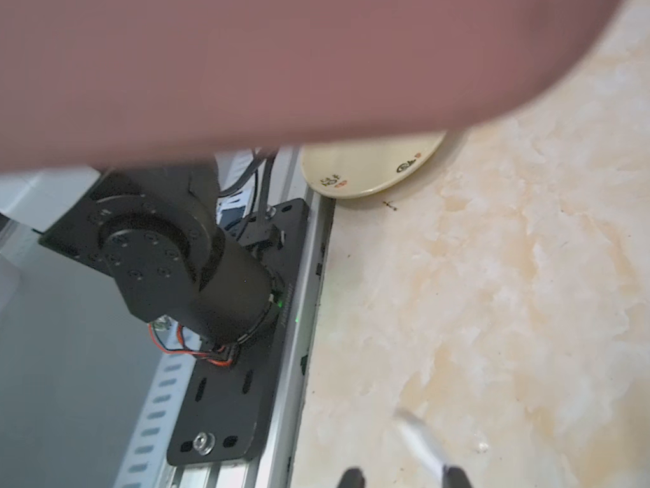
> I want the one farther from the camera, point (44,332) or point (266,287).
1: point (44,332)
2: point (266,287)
1: point (44,332)
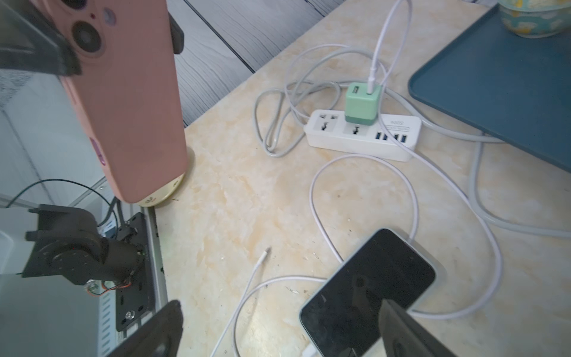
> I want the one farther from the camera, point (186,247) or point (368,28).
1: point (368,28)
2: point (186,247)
1: point (368,28)
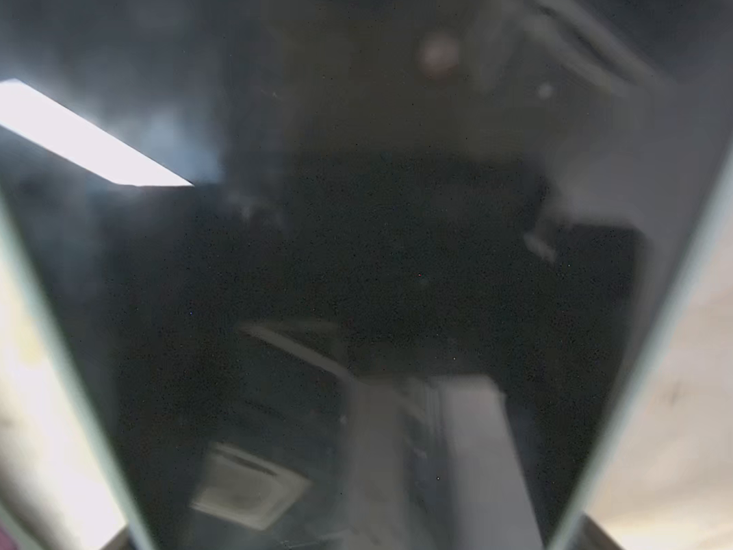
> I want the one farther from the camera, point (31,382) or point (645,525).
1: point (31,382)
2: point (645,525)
2: point (645,525)
